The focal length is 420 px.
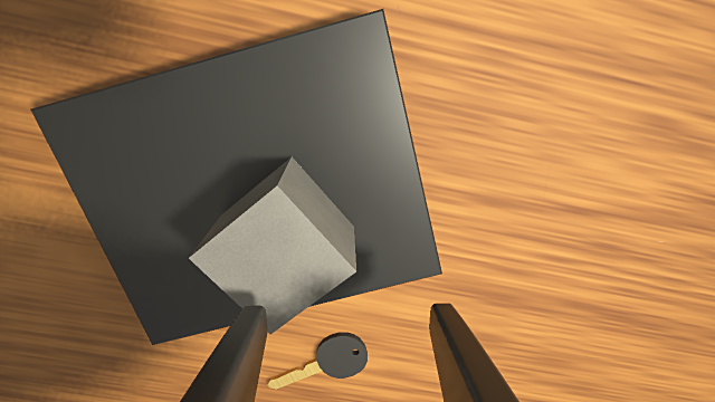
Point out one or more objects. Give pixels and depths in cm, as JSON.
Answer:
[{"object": "box", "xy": [228, 143], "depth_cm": 17.1}, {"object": "key", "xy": [329, 360], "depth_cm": 23.3}, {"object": "cube", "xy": [279, 246], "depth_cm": 14.2}]

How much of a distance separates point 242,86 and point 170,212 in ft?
0.205

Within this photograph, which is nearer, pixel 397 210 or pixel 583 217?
pixel 397 210

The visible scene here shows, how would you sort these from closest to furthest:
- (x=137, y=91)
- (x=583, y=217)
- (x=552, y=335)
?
1. (x=137, y=91)
2. (x=583, y=217)
3. (x=552, y=335)

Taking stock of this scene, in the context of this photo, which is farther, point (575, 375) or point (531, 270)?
point (575, 375)

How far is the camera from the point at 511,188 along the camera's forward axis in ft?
0.678

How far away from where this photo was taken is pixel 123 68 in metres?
0.183

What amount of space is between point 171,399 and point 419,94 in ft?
0.710

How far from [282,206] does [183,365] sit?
151mm

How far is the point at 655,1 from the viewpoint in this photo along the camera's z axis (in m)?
0.181

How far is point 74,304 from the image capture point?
0.221 meters

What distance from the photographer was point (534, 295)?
22.7 centimetres

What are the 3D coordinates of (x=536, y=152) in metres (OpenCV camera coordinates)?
(0.085, -0.023, 0.201)

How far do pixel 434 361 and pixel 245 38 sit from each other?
0.193 meters

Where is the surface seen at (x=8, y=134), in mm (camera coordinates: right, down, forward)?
(-157, -30, 191)

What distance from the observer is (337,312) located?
227mm

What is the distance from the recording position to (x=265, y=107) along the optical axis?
0.167 meters

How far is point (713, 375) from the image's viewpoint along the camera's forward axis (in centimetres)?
24.9
